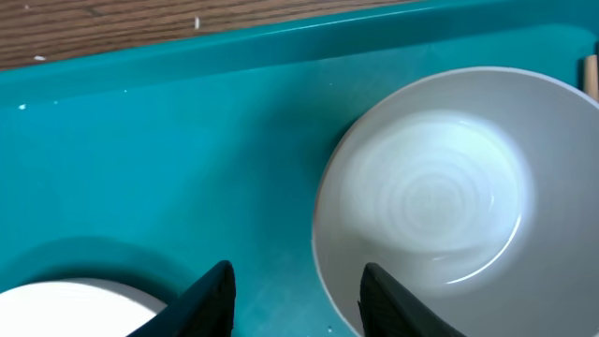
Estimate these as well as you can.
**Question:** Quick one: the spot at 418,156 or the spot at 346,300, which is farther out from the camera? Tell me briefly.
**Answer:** I'd go with the spot at 418,156.

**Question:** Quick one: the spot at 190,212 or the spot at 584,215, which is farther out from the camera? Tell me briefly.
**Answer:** I'd go with the spot at 190,212.

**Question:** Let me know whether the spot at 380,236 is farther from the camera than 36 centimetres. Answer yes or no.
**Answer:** No

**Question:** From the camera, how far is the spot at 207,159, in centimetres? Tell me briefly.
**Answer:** Maybe 17.1 centimetres.

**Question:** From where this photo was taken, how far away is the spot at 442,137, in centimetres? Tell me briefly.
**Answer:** About 15.1 centimetres.

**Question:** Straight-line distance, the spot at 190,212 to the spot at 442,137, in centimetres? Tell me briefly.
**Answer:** approx 14.3 centimetres

